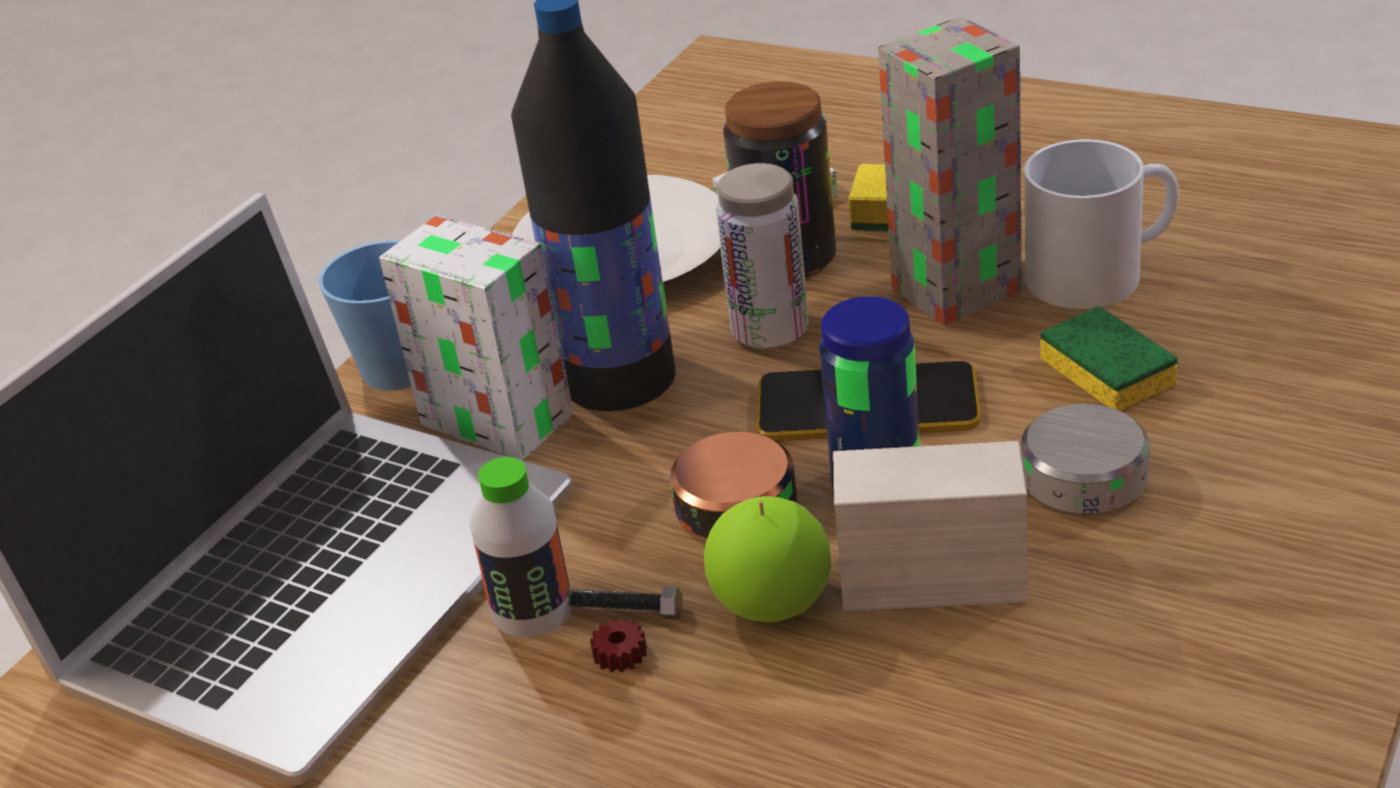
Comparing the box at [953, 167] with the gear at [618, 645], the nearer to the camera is the gear.
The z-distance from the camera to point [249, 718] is 113cm.
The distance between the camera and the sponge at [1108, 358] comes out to 131cm.
